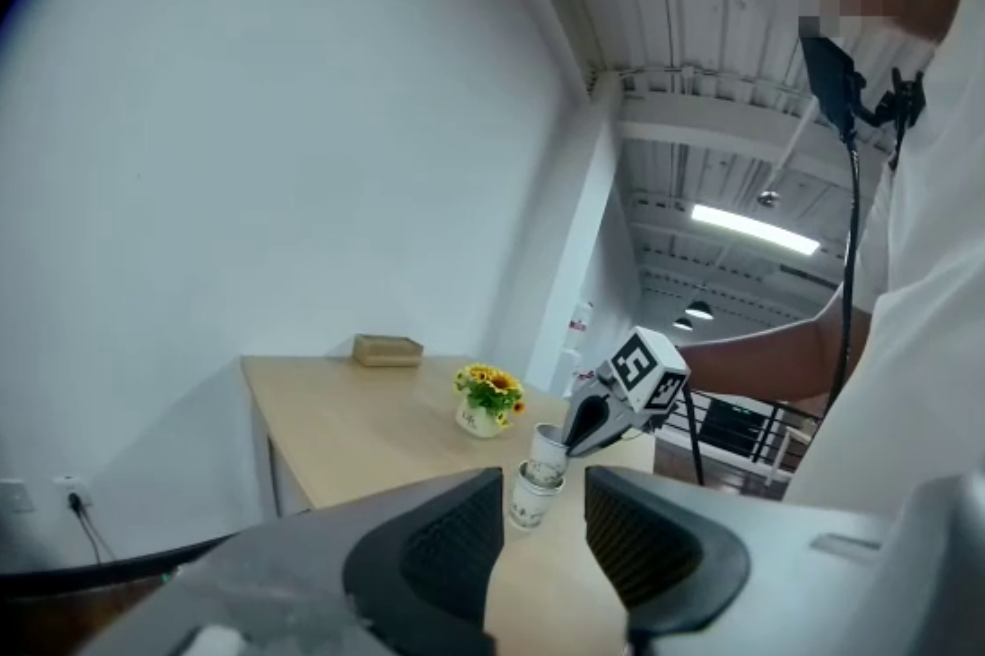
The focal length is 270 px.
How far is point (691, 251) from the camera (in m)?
3.536
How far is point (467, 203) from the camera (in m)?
1.080
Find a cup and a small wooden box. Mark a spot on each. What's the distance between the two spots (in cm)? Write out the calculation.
Cup: pixel (549, 454), depth ~ 36.1 cm
Small wooden box: pixel (370, 348), depth ~ 80.3 cm
Difference across the image ~ 56.7 cm
Depth difference = 80.3 - 36.1 = 44.2 cm
Straight-line distance = sqrt(difference across the image**2 + depth difference**2) = sqrt(56.7**2 + 44.2**2) = 71.9 cm
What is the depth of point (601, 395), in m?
0.360
